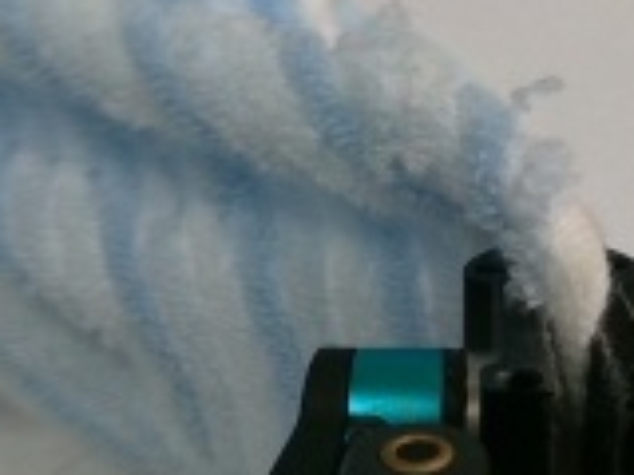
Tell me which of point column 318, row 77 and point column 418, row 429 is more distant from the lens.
Point column 318, row 77.
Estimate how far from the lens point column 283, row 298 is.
Roughly 0.159 m.
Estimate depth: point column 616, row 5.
Roughly 0.279 m.
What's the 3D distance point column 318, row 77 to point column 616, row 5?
Roughly 0.178 m.
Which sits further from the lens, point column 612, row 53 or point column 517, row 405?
Point column 612, row 53.
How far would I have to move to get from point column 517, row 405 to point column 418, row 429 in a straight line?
Roughly 0.012 m.
